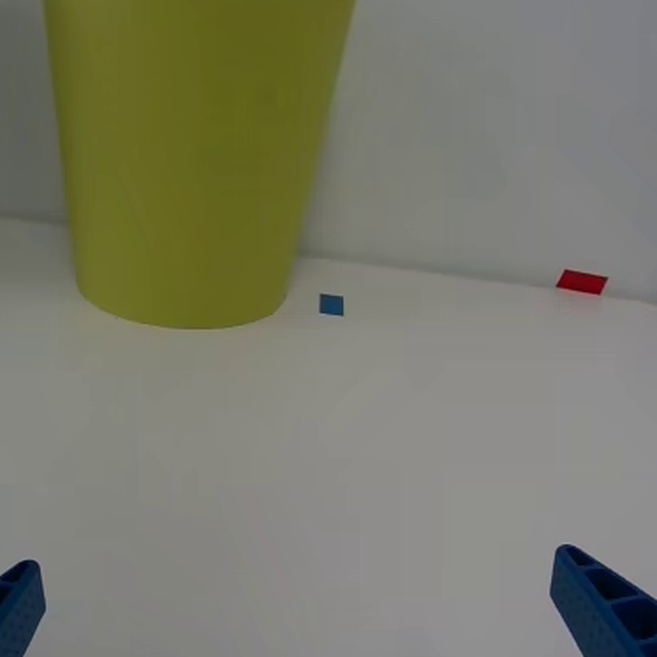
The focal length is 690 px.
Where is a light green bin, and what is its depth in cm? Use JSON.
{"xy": [191, 124], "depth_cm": 38.8}
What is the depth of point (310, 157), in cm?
45.1
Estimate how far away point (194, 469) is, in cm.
33.4
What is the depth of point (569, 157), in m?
0.59
